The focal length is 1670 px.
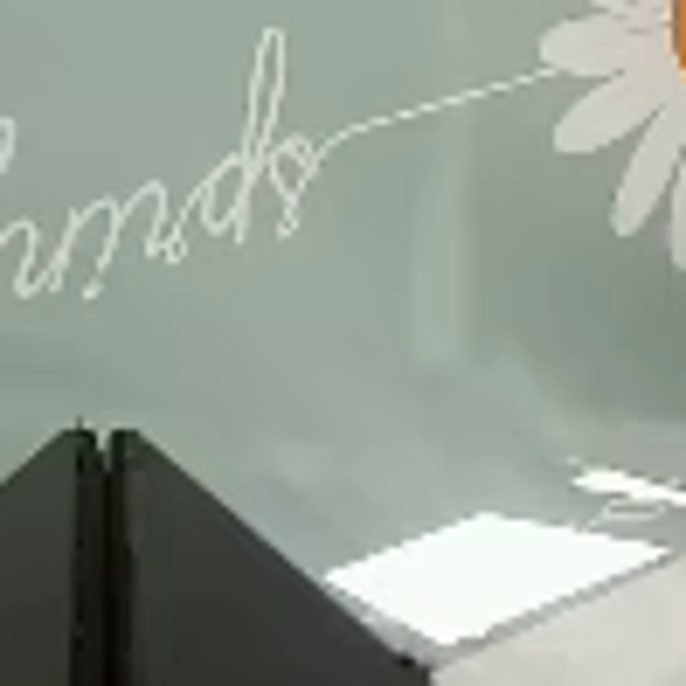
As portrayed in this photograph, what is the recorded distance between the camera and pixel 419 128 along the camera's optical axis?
37.7cm

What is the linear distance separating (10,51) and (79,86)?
0.017m

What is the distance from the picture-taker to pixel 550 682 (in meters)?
0.427

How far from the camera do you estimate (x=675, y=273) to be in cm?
42.8

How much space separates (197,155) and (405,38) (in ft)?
0.190

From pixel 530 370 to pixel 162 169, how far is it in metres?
0.112

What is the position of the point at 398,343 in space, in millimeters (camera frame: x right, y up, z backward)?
(12, 0, -384)

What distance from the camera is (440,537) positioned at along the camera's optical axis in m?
0.400

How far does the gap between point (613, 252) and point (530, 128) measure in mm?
41

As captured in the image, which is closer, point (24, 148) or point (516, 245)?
point (24, 148)

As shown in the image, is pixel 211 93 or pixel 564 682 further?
pixel 564 682

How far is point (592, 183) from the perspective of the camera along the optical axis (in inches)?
16.04

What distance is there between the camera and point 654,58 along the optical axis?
41.2 centimetres

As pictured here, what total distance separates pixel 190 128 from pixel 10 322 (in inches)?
2.19

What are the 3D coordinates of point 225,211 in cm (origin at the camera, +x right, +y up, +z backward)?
(-2.5, 2.8, -35.2)

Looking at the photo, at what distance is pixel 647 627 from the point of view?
1.451ft

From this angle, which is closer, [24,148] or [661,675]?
[24,148]

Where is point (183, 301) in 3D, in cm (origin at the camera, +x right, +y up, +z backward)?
(-3.3, 0.9, -35.1)

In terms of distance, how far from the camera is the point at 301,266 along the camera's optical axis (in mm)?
366

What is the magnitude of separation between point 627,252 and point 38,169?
158mm

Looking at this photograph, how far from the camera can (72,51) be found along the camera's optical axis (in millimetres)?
326
